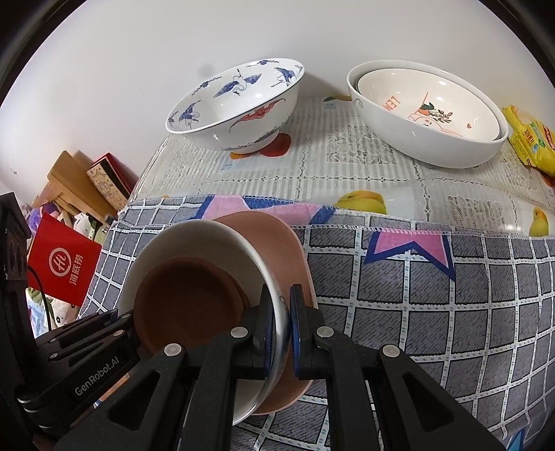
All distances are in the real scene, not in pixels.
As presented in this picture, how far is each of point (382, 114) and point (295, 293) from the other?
0.520ft

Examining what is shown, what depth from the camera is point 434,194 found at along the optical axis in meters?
0.160

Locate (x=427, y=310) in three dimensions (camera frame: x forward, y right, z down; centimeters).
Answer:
(12.7, 10.9, 5.5)

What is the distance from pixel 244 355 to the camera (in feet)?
0.228

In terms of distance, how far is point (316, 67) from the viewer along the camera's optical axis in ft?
0.801

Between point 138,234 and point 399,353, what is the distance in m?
0.296

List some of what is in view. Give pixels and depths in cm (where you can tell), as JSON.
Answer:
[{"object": "red bag", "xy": [62, 271]}, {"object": "large white bowl", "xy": [427, 139], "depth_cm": 13.2}, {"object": "lace-patterned cover", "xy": [347, 153]}, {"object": "blue crane bowl", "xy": [239, 108]}]

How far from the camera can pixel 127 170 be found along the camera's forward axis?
51.9cm

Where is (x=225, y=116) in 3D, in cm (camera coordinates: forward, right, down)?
(28.3, -8.7, -18.3)

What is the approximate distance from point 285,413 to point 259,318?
0.103 m

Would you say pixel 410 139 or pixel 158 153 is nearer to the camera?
pixel 410 139

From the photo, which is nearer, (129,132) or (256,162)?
(256,162)

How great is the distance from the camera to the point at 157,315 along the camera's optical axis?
10.9 centimetres

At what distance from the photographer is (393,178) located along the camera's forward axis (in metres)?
0.185

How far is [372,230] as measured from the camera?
0.162 m

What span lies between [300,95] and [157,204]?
273 millimetres

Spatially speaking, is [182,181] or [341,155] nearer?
[341,155]

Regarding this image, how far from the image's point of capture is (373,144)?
21.3 centimetres
